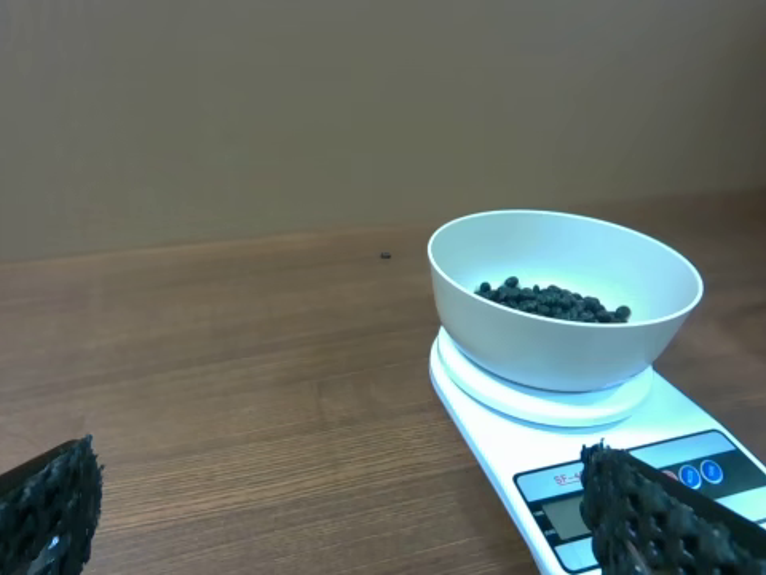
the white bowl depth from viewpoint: 0.394 meters
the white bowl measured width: 0.136 meters
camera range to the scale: 0.309 meters
